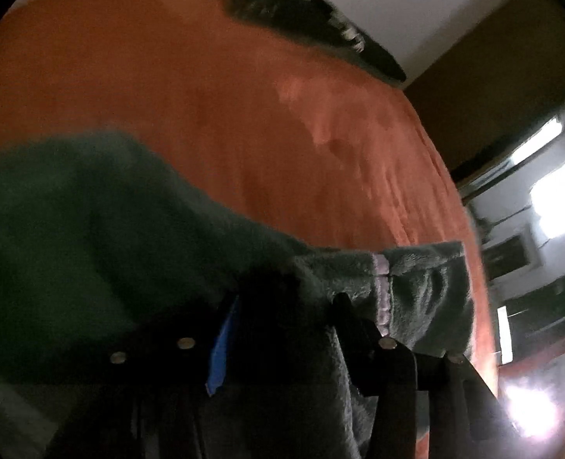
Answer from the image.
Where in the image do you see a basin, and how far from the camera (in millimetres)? I'd need a view that shows the basin, and this one doesn't.
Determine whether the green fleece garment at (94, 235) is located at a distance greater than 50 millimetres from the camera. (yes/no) yes
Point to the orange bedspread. (210, 99)
